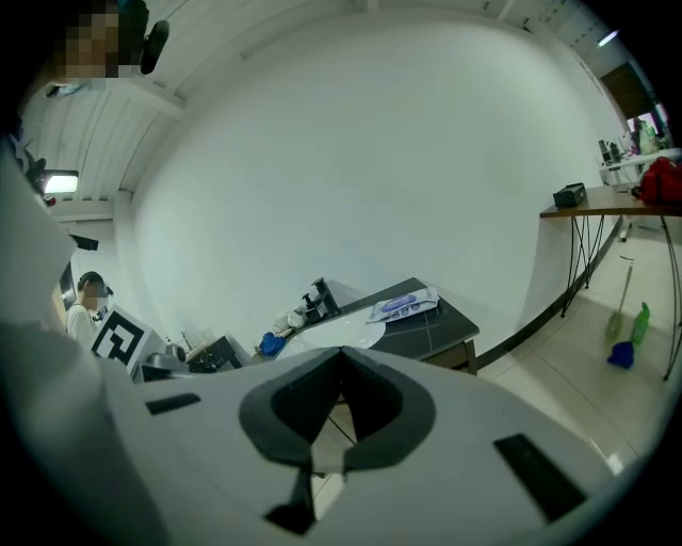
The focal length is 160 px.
[request] quick q: the spot at pixel (324,180) farther from cam than the spot at pixel (247,290)?
[reply] no
[request] Give the depth of the spot at pixel (442,186) relative to the camera.
[reply] around 624 mm
[request] How far apart are the spot at pixel (247,290) and the spot at pixel (296,333) in real space, point to point?
[reply] around 374 mm
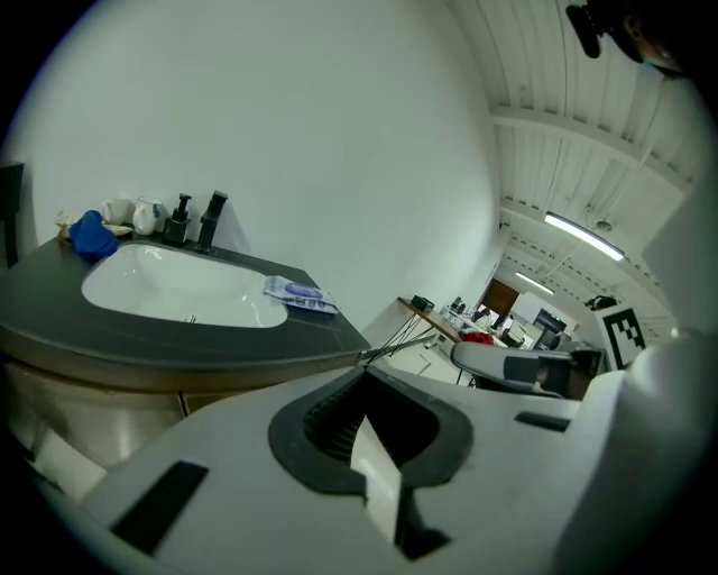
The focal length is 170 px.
[request] quick q: the spot at pixel (383,131) farther from cam than the spot at pixel (502,199)?
[reply] no
[request] Give the depth of the spot at pixel (397,213) relative to the camera.
[reply] around 931 mm
[request] How far apart are the spot at pixel (304,334) and the spot at pixel (383,131) in real space, point to point?
[reply] around 868 mm
